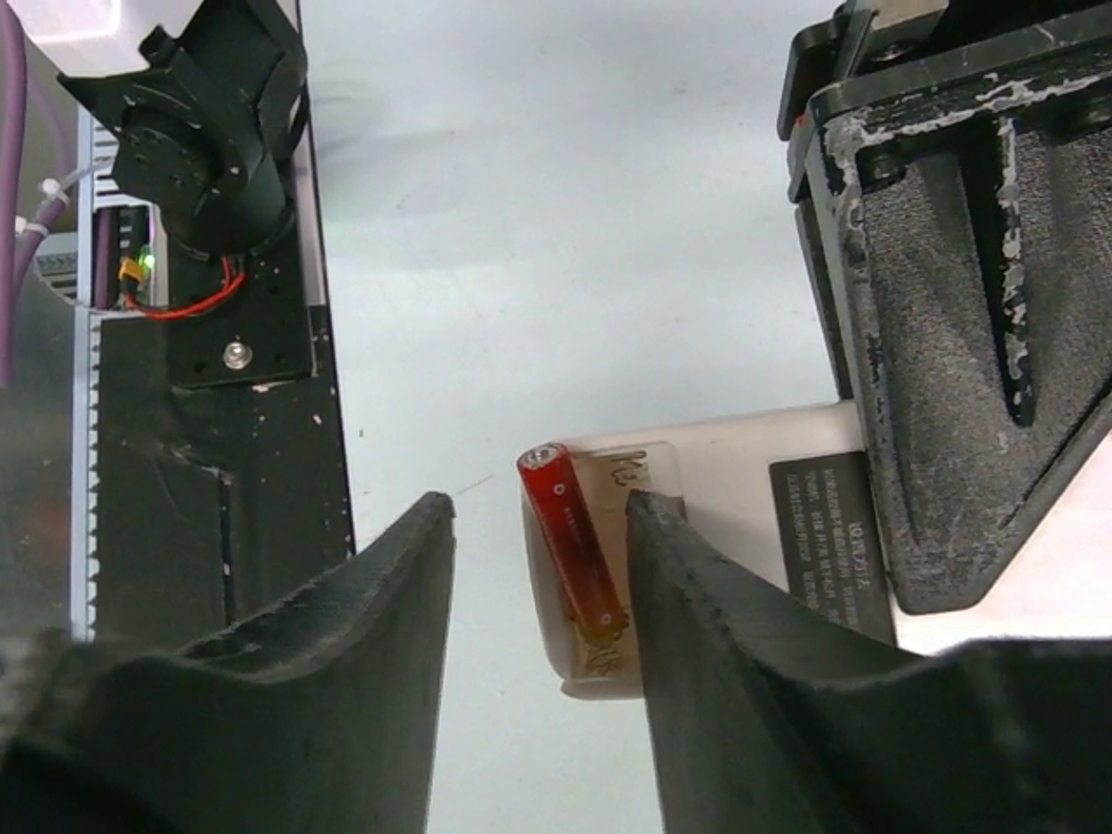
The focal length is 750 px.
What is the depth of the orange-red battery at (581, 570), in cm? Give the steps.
True size ≈ 4.2 cm
Edge pixels: (539, 446), (607, 644)
Size in pixels = √((607 - 539)² + (644 - 446)²) = 209 px
Distance = focal length × true size / size in pixels = 750 × 4.2 / 209 = 15.1 cm
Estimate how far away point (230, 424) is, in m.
0.38
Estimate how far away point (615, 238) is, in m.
0.45
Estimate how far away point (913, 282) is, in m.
0.12
